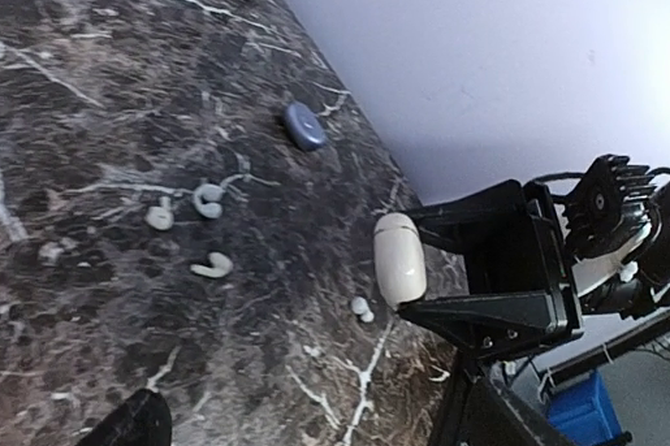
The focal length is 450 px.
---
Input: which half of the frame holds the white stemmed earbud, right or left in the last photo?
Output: Left
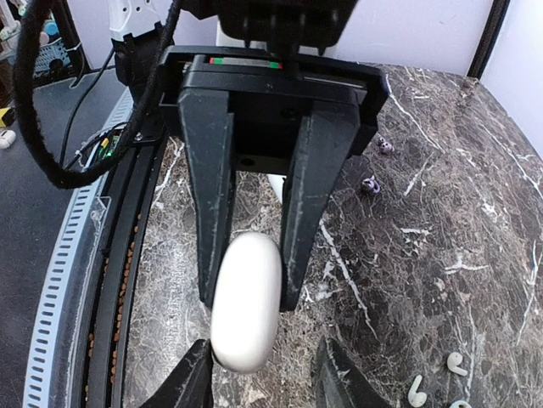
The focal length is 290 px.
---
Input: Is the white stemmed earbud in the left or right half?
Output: Right
